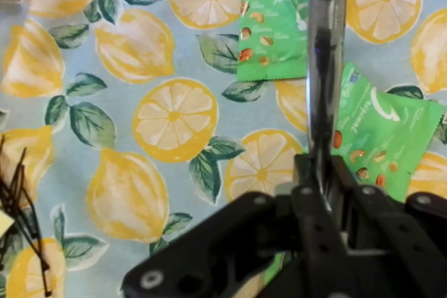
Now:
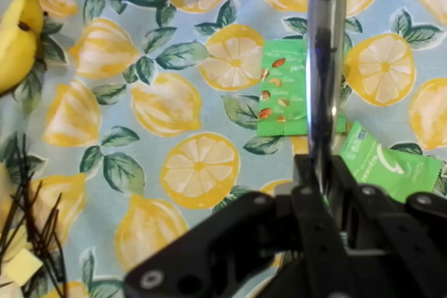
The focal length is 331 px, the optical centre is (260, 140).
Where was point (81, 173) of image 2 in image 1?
[46, 125]
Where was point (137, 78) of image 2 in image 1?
[100, 16]
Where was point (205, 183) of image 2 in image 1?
[181, 135]
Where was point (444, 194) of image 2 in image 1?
[444, 143]
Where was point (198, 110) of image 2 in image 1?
[171, 53]
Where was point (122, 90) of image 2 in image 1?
[84, 31]
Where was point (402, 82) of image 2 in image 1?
[405, 14]
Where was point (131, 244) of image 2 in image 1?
[105, 201]
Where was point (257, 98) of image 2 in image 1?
[237, 36]
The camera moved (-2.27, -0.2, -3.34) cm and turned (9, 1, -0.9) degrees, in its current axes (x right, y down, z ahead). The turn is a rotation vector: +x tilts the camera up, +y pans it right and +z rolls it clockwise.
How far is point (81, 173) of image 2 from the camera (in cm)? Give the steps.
In image 1: (46, 125)
Lens distortion: small
Without the rotation = (46, 125) rotated by (-9, -1, 0.9) degrees = (37, 174)
Shift in x = 37 - 81 = -44 px
Pixels from centre = 37 - 260 = -223 px
Depth = (focal length * move right - pixels from centre * move ahead) / shift = (331 * (-2.27) - (-223) * (-3.34)) / (-44) = (-751.37 - 744.82) / (-44) = -1496.19 / (-44) = 34.0 cm
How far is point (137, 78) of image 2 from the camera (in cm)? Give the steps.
In image 1: (100, 16)
Lens distortion: small
Without the rotation = (100, 16) rotated by (-9, -1, 0.9) degrees = (102, 69)
Shift in x = 102 - 137 = -35 px
Pixels from centre = 102 - 260 = -158 px
Depth = (focal length * move right - pixels from centre * move ahead) / shift = (331 * (-2.27) - (-158) * (-3.34)) / (-35) = (-751.37 - 527.72) / (-35) = -1279.09 / (-35) = 36.5 cm
